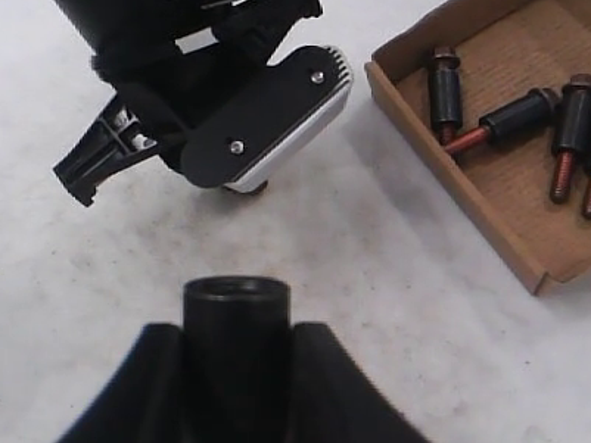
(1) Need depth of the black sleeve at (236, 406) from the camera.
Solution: Depth: 11.0 centimetres.
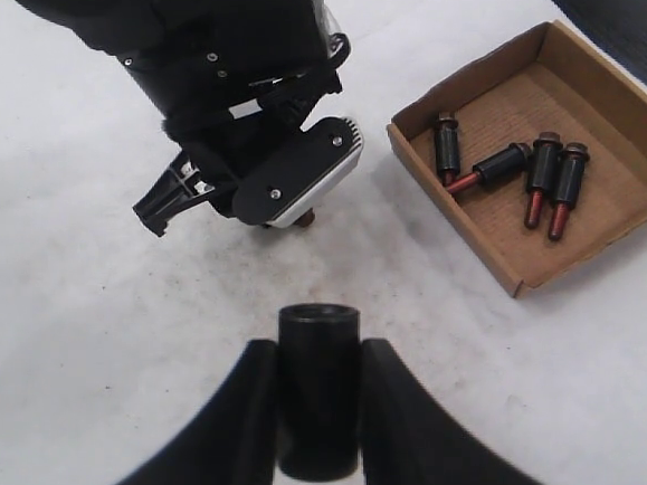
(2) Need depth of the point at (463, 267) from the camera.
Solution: Depth: 40.4 centimetres.
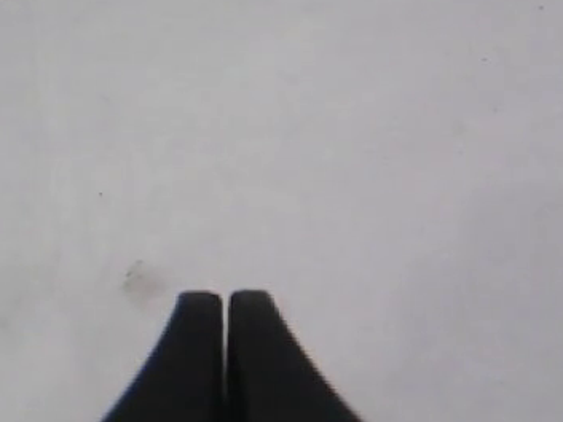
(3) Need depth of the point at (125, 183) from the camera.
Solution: Depth: 35.1 centimetres.
